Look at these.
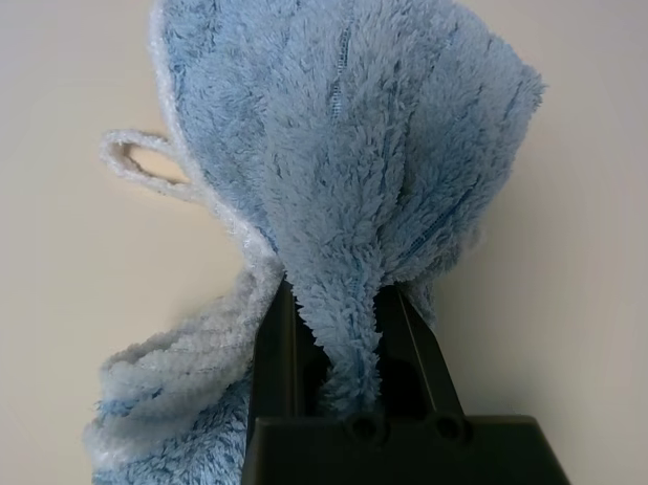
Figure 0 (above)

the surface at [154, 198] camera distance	17.9 cm.
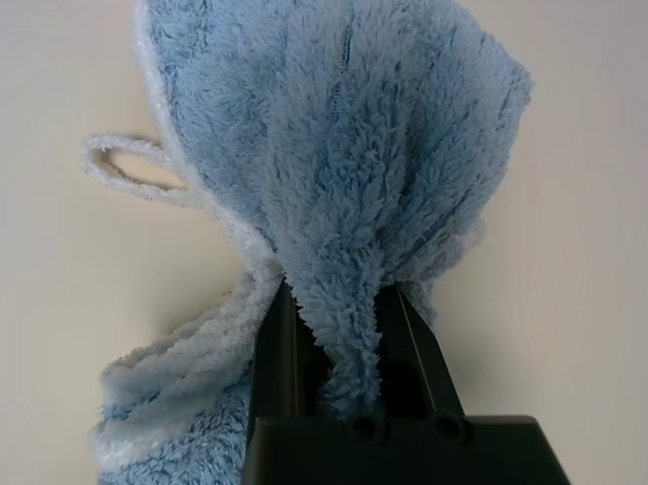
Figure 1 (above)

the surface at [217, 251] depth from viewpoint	16.2 cm.
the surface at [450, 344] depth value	17.2 cm.
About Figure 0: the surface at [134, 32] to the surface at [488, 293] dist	19.2 cm.
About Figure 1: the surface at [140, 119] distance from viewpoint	15.1 cm.
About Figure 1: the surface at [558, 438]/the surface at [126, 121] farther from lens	The surface at [558, 438].
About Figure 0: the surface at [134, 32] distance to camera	18.3 cm.
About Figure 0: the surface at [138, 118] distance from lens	18.0 cm.
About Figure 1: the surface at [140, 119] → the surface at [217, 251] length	5.6 cm.
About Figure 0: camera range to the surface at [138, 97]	18.1 cm.
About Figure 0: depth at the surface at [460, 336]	17.0 cm.
